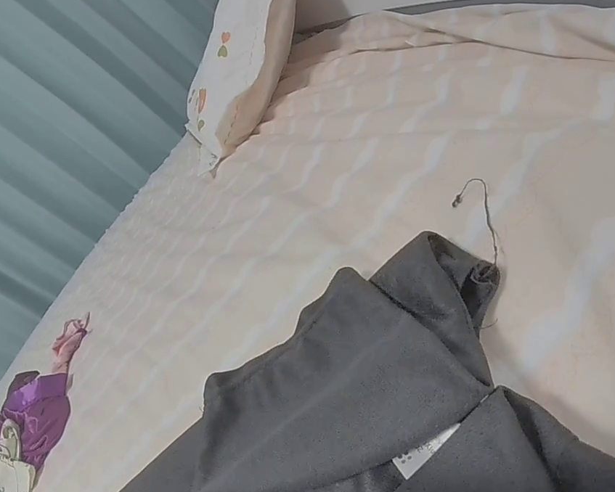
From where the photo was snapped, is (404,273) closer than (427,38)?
Yes

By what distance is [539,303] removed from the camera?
0.519 feet

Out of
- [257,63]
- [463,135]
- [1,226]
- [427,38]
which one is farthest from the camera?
[1,226]

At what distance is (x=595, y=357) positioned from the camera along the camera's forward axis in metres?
0.125

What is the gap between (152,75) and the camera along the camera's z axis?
4.707 feet

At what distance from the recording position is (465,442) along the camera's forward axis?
0.387ft

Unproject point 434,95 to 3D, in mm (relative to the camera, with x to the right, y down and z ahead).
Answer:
(119, -145, 347)

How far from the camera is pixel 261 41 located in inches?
22.62

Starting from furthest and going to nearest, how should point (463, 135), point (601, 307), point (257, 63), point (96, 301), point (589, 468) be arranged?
point (96, 301) → point (257, 63) → point (463, 135) → point (601, 307) → point (589, 468)

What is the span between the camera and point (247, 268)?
35.2 cm

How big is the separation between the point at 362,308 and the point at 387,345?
0.033m

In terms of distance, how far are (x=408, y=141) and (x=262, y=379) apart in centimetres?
22.3

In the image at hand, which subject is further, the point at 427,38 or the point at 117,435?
the point at 427,38

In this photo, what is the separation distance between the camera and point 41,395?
1.589ft

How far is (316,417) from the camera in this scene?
168mm

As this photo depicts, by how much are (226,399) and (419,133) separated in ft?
0.846

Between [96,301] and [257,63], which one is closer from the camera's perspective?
[257,63]

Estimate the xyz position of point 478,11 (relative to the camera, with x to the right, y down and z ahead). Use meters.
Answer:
(0.178, -0.254, 0.361)

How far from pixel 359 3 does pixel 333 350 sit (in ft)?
1.964

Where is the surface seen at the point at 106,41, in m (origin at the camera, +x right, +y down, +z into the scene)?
(-0.757, -0.833, 1.312)

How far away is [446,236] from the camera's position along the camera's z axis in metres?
0.223

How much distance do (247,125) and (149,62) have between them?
3.542ft

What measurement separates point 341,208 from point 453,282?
15.2 centimetres
